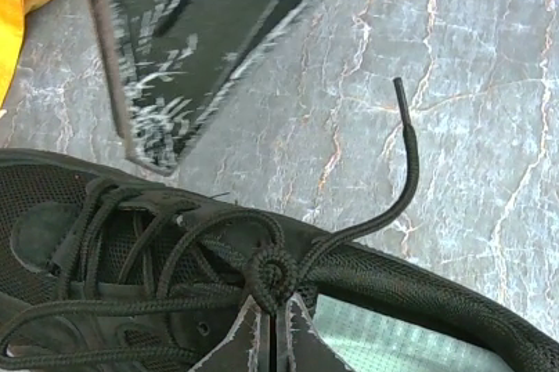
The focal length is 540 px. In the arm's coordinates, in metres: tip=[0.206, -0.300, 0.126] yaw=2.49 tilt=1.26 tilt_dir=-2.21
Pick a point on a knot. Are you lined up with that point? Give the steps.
Knot: at (271, 270)
Spot straight below the gripper: (292, 368)
Error right in the picture ≈ -0.001 m
Error up in the picture ≈ 0.011 m
Picture right, in the arm's axes = (cos(yaw), sin(yaw)) = (cos(2.49), sin(2.49)) = (-0.795, 0.606)
Picture up, in the arm's axes = (-sin(yaw), cos(yaw)) = (-0.606, -0.795)
Move = error right * picture right + error up * picture up = -0.001 * (-0.795, 0.606) + 0.011 * (-0.606, -0.795) = (-0.006, -0.009) m
Target = tip + move = (0.206, -0.300) + (-0.006, -0.009) = (0.200, -0.309) m
Length of the move = sqrt((-0.006)^2 + (-0.009)^2) = 0.011 m
Lined up (within 0.02 m)? 0.011 < 0.02, so yes
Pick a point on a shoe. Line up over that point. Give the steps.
Shoe: at (105, 277)
Spot straight below the gripper: (292, 368)
Error right in the picture ≈ -0.062 m
Error up in the picture ≈ 0.020 m
Picture right, in the arm's axes = (cos(yaw), sin(yaw)) = (cos(2.49), sin(2.49)) = (-0.795, 0.606)
Picture up, in the arm's axes = (-sin(yaw), cos(yaw)) = (-0.606, -0.795)
Move = error right * picture right + error up * picture up = -0.062 * (-0.795, 0.606) + 0.020 * (-0.606, -0.795) = (0.037, -0.053) m
Target = tip + move = (0.206, -0.300) + (0.037, -0.053) = (0.243, -0.353) m
Length of the move = sqrt(0.037^2 + (-0.053)^2) = 0.065 m
Lined up before the move (within 0.02 m)? 0.065 >= 0.02, so no
